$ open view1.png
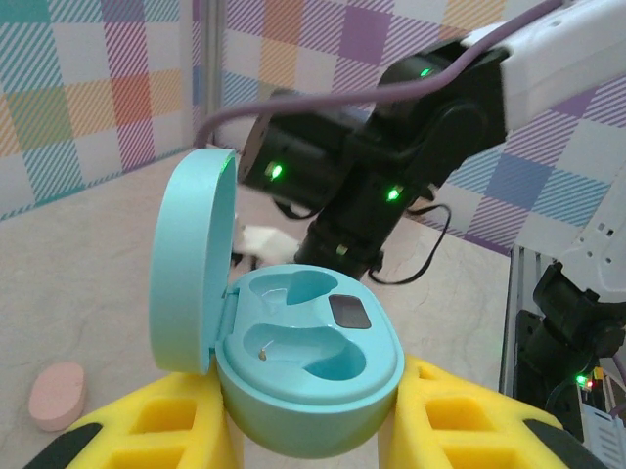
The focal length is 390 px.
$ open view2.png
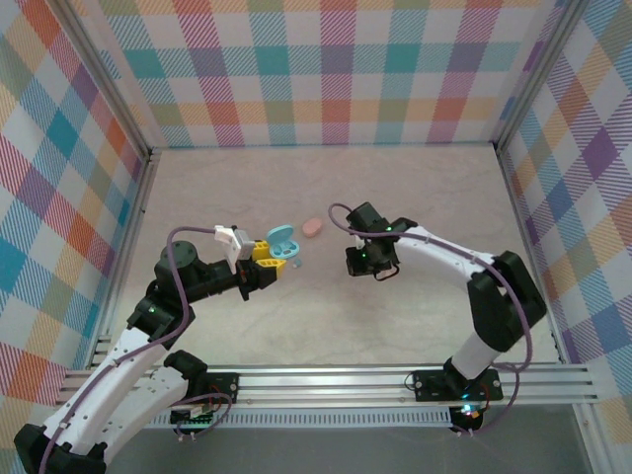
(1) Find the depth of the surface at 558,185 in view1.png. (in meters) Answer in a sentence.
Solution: The distance from the camera to the surface at 558,185 in view1.png comes out to 0.673 m.
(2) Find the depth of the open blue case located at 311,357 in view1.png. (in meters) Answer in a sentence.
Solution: The distance from the camera to the open blue case located at 311,357 in view1.png comes out to 0.080 m.
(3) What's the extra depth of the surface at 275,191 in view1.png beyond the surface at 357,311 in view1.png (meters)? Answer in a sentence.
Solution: The difference in camera distance, the surface at 275,191 in view1.png minus the surface at 357,311 in view1.png, is 0.162 m.
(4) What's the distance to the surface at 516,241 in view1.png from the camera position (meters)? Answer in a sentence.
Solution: The distance from the camera to the surface at 516,241 in view1.png is 0.747 m.
